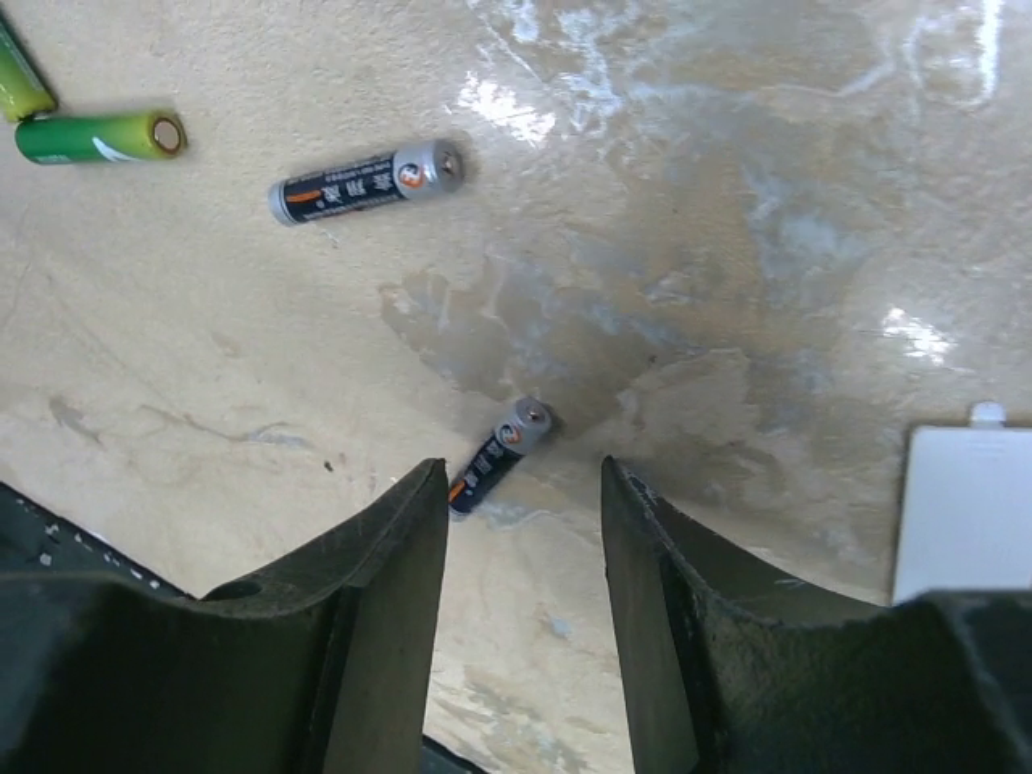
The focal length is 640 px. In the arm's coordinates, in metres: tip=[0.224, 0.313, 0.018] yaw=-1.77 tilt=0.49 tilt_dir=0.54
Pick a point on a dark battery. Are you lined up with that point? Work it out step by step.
Dark battery: at (499, 455)
Where the gripper would land: (532, 457)
Gap right in the picture: about -0.008 m
Gap up in the picture: about 0.000 m
Picture right, in the arm's axes = (cos(yaw), sin(yaw)) = (cos(-1.77), sin(-1.77)) = (-0.198, -0.980)
Picture up, in the arm's axes = (-sin(yaw), cos(yaw)) = (0.980, -0.198)
Move = gap right * picture right + gap up * picture up = -0.008 * (-0.198, -0.980) + 0.000 * (0.980, -0.198) = (0.002, 0.008) m
New position = tip + move = (0.224, 0.313) + (0.002, 0.008) = (0.226, 0.321) m
Length of the move = sqrt(0.002^2 + 0.008^2) = 0.008 m
Lined up (within 0.02 m)? 0.008 < 0.02, so yes
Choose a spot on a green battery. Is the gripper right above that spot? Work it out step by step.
Green battery: at (97, 136)
Where the gripper would land: (532, 457)
Gap right in the picture: about -0.098 m
Gap up in the picture: about 0.071 m
Picture right, in the arm's axes = (cos(yaw), sin(yaw)) = (cos(-1.77), sin(-1.77)) = (-0.198, -0.980)
Picture up, in the arm's axes = (-sin(yaw), cos(yaw)) = (0.980, -0.198)
Move = gap right * picture right + gap up * picture up = -0.098 * (-0.198, -0.980) + 0.071 * (0.980, -0.198) = (0.089, 0.082) m
New position = tip + move = (0.224, 0.313) + (0.089, 0.082) = (0.313, 0.395) m
Length of the move = sqrt(0.089^2 + 0.082^2) = 0.121 m
Lined up (within 0.02 m)? 0.121 >= 0.02, so no
